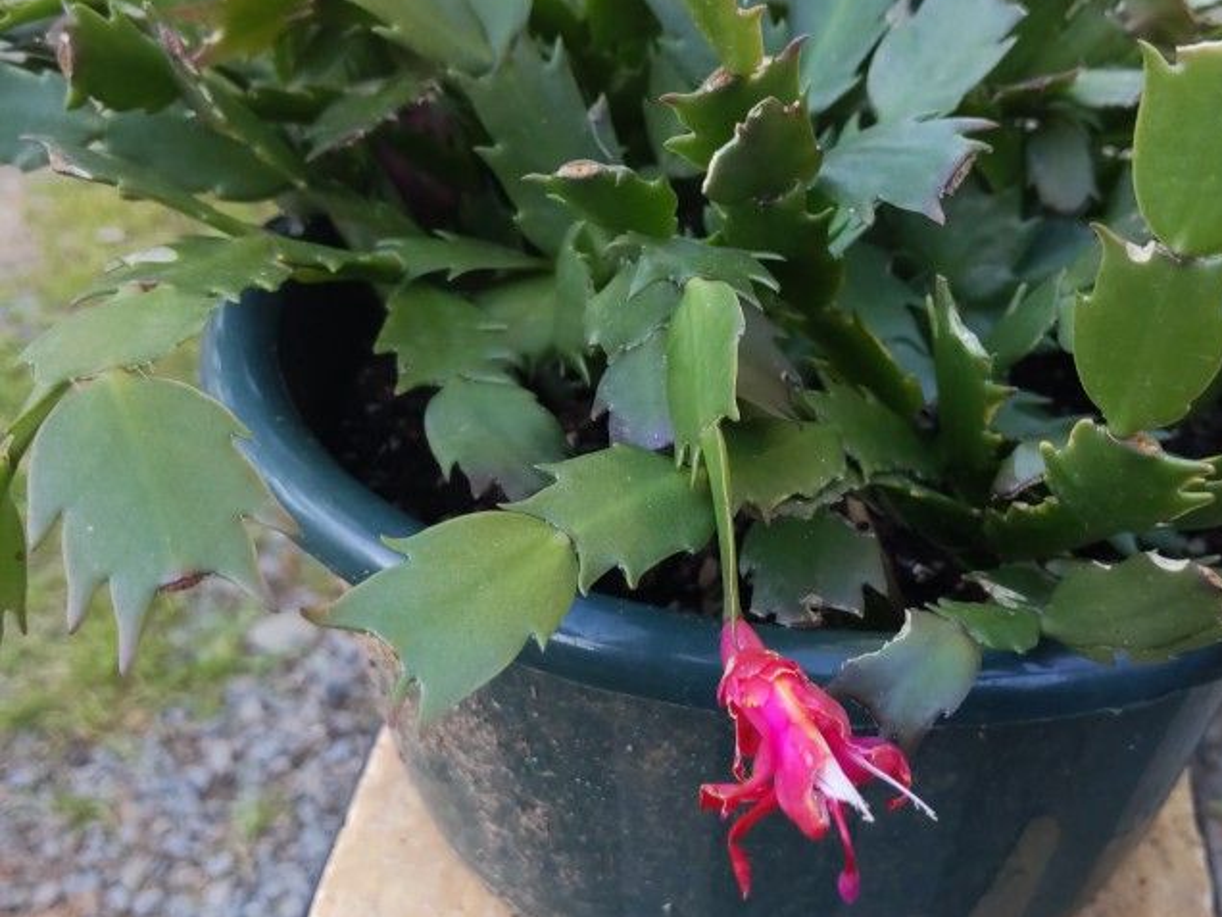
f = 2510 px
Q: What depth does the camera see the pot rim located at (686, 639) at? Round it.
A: Roughly 0.65 m.
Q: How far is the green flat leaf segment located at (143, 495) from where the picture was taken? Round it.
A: The depth is 0.64 m.
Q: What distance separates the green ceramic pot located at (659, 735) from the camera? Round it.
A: It's roughly 0.69 m from the lens.
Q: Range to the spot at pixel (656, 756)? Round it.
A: Looks like 0.69 m.
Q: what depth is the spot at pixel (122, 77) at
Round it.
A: I'd say 0.71 m.
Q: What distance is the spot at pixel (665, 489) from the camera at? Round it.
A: Roughly 0.65 m.
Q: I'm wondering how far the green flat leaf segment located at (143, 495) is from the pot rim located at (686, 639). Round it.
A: Just about 0.14 m.
